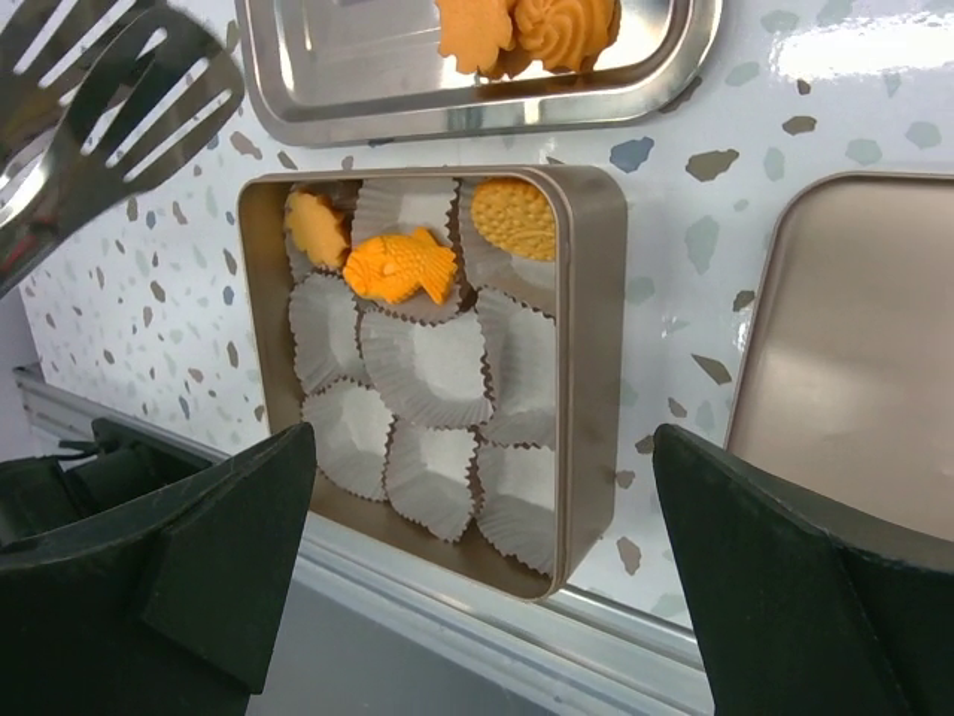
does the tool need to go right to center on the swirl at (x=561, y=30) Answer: Yes
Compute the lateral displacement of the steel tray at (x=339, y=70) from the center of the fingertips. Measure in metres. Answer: Left: 0.078 m
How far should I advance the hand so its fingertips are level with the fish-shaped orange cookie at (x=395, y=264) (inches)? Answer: Approximately 5.5 in
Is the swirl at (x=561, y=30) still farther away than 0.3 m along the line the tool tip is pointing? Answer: No
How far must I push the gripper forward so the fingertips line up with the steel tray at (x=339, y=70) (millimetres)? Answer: Approximately 234 mm
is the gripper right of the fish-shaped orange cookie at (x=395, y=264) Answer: Yes
